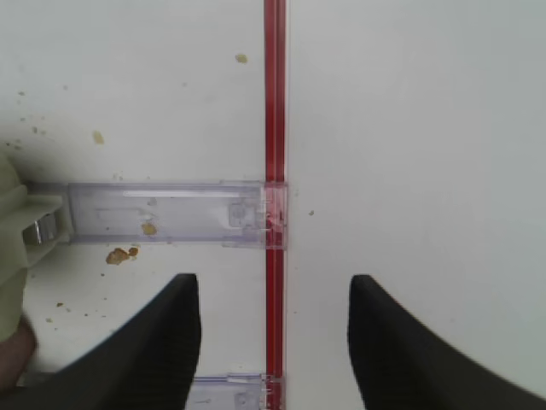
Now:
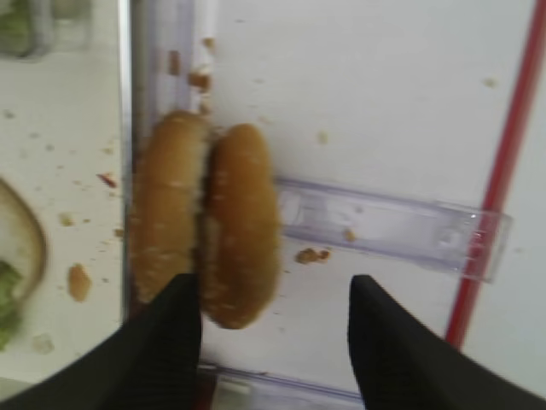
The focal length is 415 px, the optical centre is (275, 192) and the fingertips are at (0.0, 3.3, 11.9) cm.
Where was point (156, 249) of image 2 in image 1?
out of view
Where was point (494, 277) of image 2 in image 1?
[289, 243]
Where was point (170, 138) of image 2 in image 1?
out of view
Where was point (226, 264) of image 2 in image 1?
out of view
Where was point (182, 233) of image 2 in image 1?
out of view
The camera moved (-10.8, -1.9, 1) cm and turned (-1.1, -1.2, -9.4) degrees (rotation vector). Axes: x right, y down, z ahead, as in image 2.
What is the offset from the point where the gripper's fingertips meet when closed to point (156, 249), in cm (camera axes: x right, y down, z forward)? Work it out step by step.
Match in image 1: out of view, so can't triangulate
Depth ≈ 14.0 cm
Right of the camera = (x − centre x) × depth / focal length = (156 − 275) × 14.0 / 415 = -4.0 cm
Down from the camera = (y − centre y) × depth / focal length = (249 − 192) × 14.0 / 415 = 1.9 cm
From the fingertips = (right, down, depth) − fingertips = (-4.0, 1.9, 14.0) − (0.0, 3.3, 11.9) = (-4.0, -1.4, 2.1) cm
Would the fingertips close on that exact spot? no
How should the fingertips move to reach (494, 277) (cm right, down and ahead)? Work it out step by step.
Match in image 1: (289, 243)
Lens distortion: small
Without the rotation = (289, 243) rotated by (1.1, 1.2, 9.4) degrees = (290, 237)
Parallax in x = 290 − 494 = -204 px
Pixels from centre = 290 − 275 = 15 px
Depth = (focal length × move right − pixels from centre × move ahead) / parallax = (415 × (-10.8) − 15 × 1) / (-204) = (-4482 − 15) / (-204) = -4497 / (-204) = 22.0 cm
Right of the camera ≈ 11.4 cm
Down from the camera ≈ 4.5 cm
From the fingertips = (right, down, depth) − fingertips = (11.4, 4.5, 22.0) − (0.0, 3.3, 11.9) = (11.4, 1.2, 10.1) cm
Would the fingertips close on that exact spot? no
